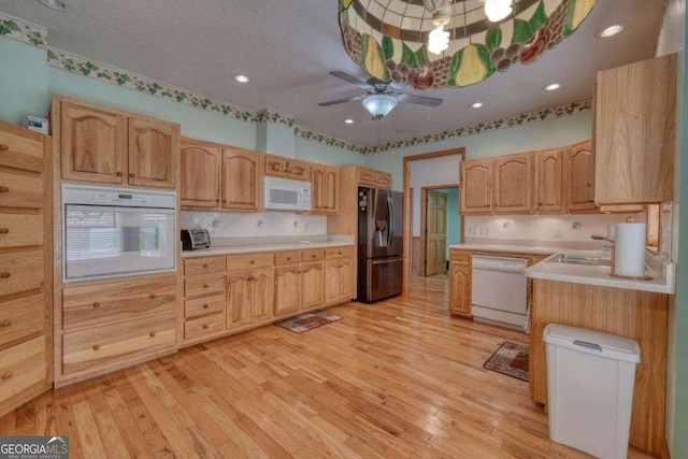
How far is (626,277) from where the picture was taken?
1490 millimetres

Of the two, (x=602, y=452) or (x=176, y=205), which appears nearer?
(x=602, y=452)

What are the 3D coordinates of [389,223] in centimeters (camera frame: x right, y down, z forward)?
(71, -10, 443)

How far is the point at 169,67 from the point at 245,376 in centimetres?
286

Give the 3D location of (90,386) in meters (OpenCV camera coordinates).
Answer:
(-1.82, 1.13, 2.05)

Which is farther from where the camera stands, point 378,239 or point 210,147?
point 378,239

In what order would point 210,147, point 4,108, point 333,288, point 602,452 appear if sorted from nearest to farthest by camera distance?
point 602,452 < point 4,108 < point 210,147 < point 333,288

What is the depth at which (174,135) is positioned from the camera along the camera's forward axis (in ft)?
8.32

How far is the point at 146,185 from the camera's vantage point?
2381 mm

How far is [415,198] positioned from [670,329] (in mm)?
5037

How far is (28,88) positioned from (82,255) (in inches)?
53.6

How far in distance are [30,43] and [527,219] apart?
5231 mm

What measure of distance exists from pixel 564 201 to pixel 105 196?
4.45 m

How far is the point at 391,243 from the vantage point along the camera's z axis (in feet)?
14.6

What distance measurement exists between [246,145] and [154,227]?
1774mm

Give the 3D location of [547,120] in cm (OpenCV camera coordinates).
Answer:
(258, -138, 361)

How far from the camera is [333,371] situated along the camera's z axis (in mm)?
2279

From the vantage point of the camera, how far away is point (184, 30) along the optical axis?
7.16 ft

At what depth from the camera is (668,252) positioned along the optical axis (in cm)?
158

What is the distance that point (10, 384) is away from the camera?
67.4 inches

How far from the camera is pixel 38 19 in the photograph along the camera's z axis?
2.08m

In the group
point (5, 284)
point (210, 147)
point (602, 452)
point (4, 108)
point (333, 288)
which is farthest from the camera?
point (333, 288)

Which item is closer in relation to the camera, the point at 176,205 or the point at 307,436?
the point at 307,436
